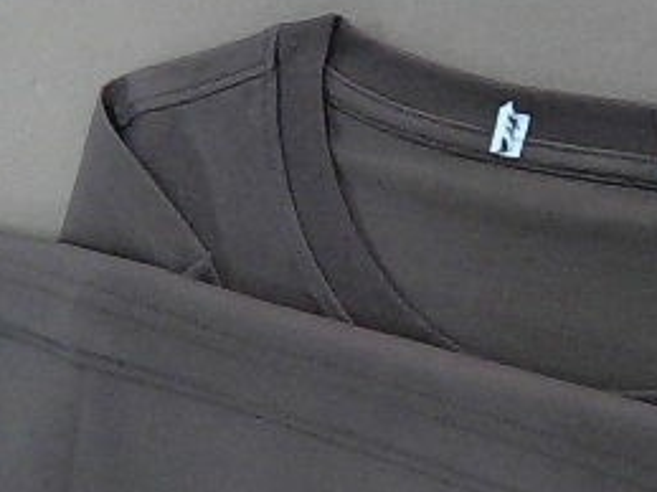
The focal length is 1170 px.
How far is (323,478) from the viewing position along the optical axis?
357 mm

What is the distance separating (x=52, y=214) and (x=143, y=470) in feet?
0.297

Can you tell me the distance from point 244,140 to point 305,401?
0.273 ft

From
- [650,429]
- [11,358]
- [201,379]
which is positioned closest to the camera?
[650,429]

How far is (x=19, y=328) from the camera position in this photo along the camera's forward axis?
0.400 meters

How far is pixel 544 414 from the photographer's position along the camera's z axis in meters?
0.328

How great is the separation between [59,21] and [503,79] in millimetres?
154

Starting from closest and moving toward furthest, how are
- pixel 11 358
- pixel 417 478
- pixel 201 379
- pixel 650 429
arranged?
pixel 650 429, pixel 417 478, pixel 201 379, pixel 11 358

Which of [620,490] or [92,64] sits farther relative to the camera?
[92,64]

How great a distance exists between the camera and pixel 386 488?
0.349 metres

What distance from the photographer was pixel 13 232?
15.80 inches

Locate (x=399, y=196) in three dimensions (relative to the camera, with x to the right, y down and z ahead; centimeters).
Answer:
(2.1, -1.5, 35.0)

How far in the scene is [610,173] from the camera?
0.325 meters

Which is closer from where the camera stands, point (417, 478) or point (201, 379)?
point (417, 478)

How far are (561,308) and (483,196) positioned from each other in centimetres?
4.0

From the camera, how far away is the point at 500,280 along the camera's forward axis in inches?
13.27

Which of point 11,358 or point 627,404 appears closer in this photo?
point 627,404

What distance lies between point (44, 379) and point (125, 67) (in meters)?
0.108

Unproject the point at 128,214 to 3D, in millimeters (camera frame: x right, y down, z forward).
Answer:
(-65, -10, 382)

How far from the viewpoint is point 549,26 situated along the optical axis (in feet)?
1.094

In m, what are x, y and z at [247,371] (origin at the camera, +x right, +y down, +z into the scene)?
(-0.025, 0.039, 0.367)

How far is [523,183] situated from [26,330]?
0.578 feet

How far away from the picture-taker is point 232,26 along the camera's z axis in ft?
1.222
